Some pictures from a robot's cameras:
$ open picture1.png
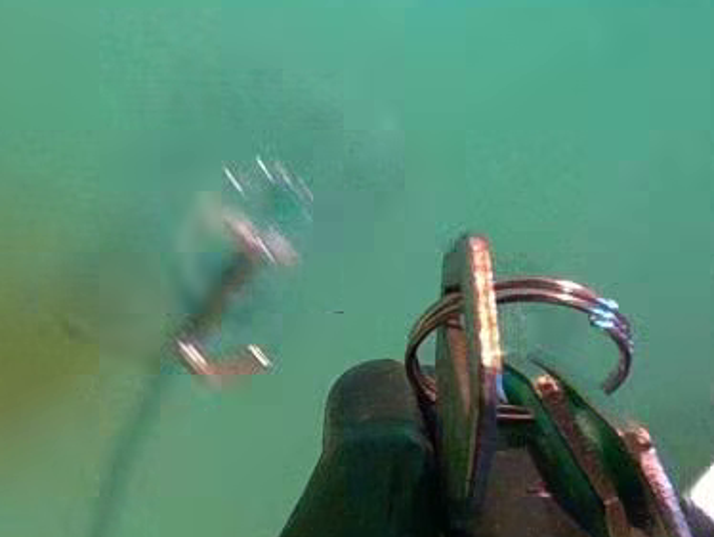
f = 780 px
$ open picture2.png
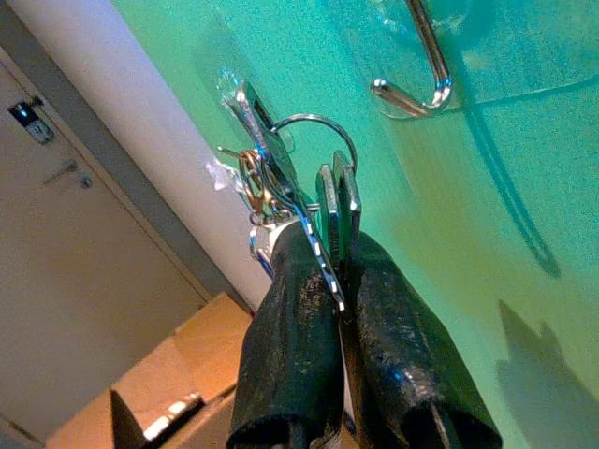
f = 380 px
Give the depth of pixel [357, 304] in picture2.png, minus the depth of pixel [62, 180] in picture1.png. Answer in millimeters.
-41mm

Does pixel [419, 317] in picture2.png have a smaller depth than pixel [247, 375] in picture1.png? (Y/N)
Y

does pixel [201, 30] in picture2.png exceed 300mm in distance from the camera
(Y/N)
N

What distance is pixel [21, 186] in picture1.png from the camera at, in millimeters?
Roughly 108mm

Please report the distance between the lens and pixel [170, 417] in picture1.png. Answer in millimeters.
Roughly 147mm

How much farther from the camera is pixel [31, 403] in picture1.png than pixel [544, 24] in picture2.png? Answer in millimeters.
59mm

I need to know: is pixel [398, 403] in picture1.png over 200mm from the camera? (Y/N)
N

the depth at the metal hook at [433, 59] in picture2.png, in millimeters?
Roughly 86mm

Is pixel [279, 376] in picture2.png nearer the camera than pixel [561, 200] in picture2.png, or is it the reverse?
Pixel [279, 376] in picture2.png

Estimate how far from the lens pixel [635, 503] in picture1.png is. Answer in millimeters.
Roughly 68mm

